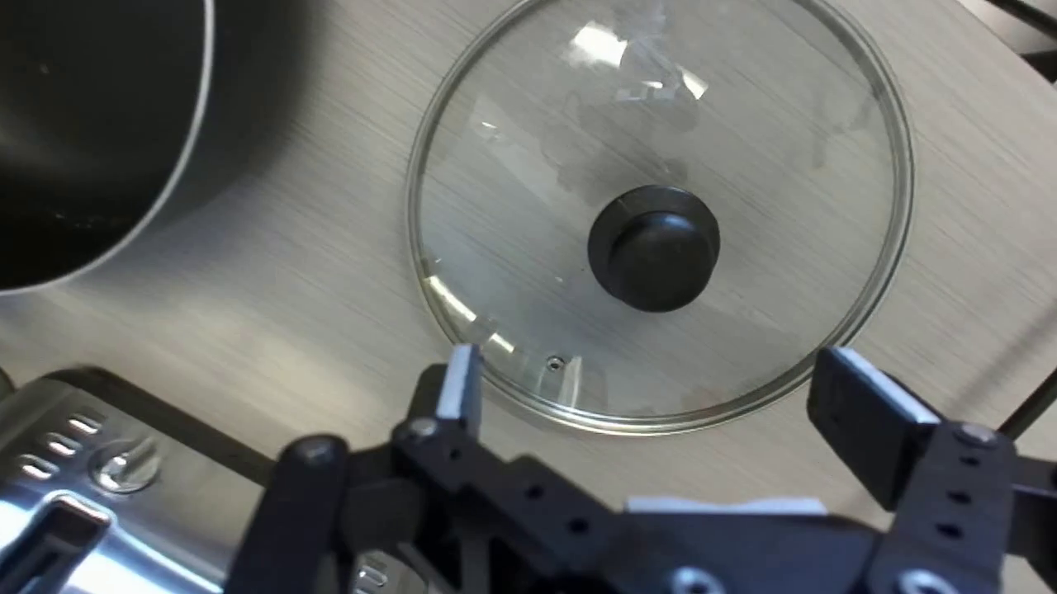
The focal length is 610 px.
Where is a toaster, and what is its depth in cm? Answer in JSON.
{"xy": [164, 494], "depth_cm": 31.8}
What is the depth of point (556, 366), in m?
0.351
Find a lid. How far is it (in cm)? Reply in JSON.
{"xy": [529, 238], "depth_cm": 31.9}
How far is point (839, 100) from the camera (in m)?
0.278
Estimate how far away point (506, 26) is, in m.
0.276
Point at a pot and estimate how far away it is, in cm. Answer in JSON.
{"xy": [82, 140], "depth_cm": 30.9}
